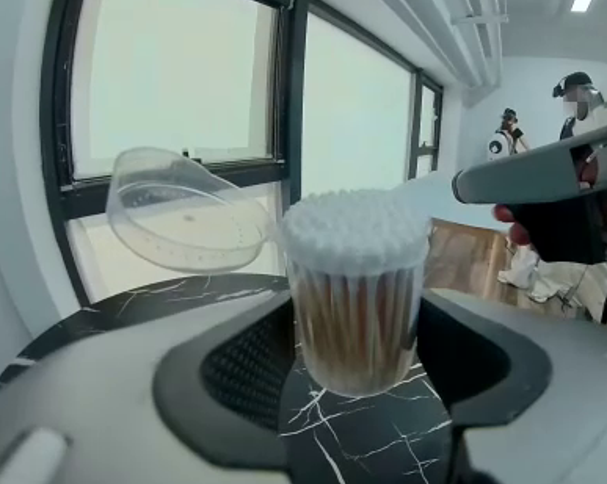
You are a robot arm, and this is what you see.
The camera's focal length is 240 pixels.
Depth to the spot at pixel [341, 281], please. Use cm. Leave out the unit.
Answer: 8.6
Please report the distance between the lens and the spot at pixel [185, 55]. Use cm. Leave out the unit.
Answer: 66.1
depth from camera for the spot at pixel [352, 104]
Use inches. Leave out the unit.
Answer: 52.4
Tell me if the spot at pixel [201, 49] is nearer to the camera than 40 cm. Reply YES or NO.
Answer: NO
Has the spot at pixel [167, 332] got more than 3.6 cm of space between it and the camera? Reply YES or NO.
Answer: YES
